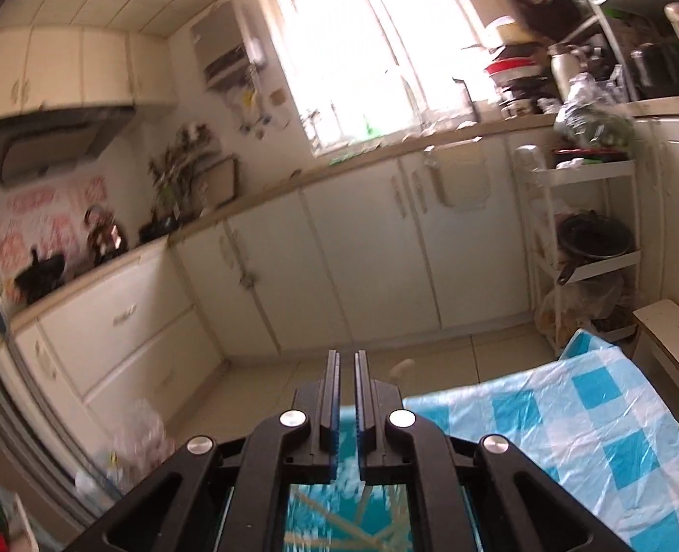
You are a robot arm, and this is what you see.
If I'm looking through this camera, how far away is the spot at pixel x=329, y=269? The spot at pixel x=329, y=269 lies at roughly 117.8 cm from the camera.
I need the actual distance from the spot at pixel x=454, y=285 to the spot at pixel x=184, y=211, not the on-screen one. The direct distance between the spot at pixel x=454, y=285 and the spot at pixel x=184, y=211 works out to 165.5 cm.
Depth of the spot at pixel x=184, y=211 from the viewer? The range from the camera to the spot at pixel x=184, y=211 is 173.6 cm.
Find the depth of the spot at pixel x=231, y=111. From the look of it, the spot at pixel x=231, y=111 is 158.6 cm from the camera.
